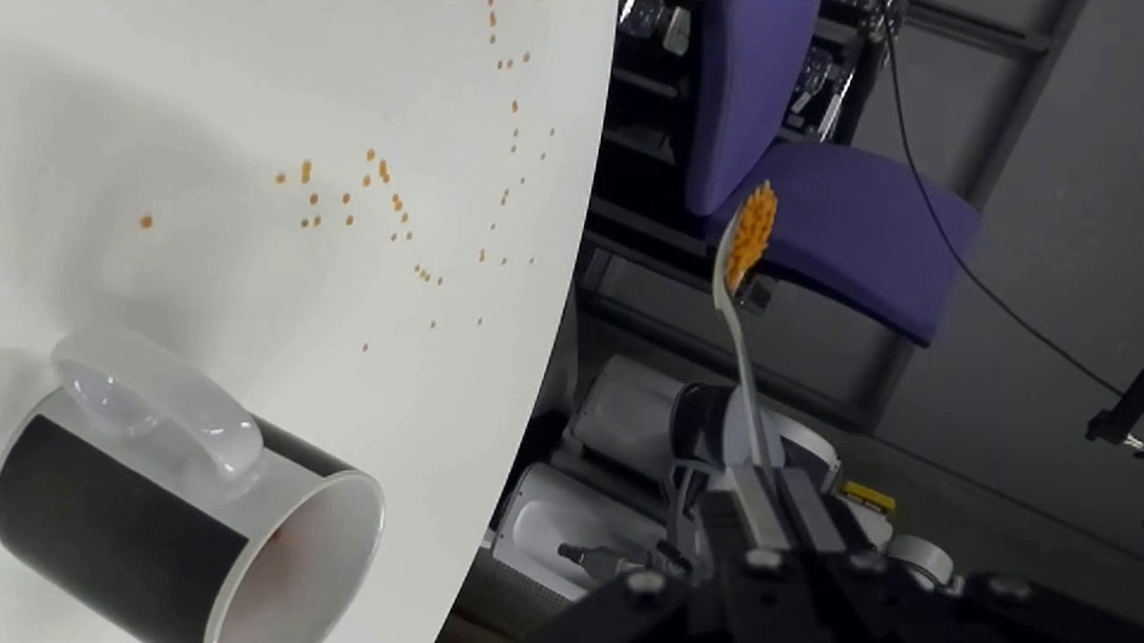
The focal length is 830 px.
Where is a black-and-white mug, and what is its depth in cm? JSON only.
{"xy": [167, 504], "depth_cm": 26.2}
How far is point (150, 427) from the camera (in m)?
0.274
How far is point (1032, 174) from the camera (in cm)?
278.3
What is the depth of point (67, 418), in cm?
27.7
